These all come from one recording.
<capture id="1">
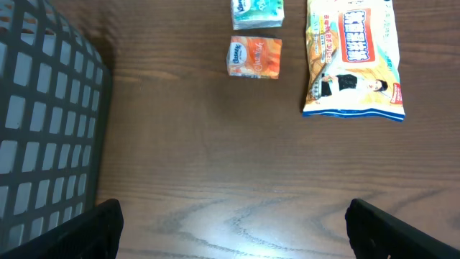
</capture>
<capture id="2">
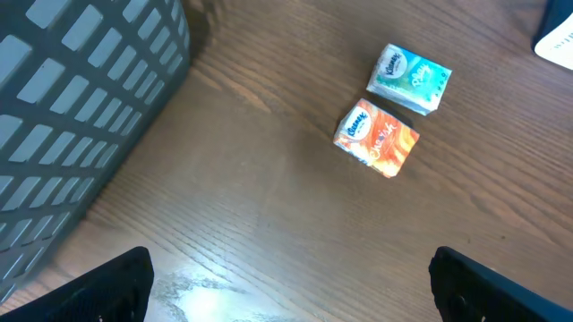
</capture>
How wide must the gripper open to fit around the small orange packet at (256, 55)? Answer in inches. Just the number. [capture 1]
2.9
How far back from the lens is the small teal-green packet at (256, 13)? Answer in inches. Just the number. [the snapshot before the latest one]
13.1
